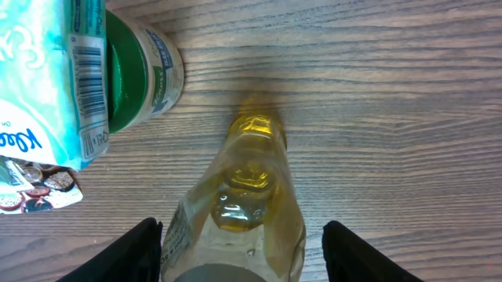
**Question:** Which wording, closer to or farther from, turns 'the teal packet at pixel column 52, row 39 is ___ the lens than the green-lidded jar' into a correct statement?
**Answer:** closer to

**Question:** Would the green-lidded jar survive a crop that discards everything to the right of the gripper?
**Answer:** yes

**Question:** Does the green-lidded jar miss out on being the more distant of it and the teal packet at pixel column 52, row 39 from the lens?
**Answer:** no

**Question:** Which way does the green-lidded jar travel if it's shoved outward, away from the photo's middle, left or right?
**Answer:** left

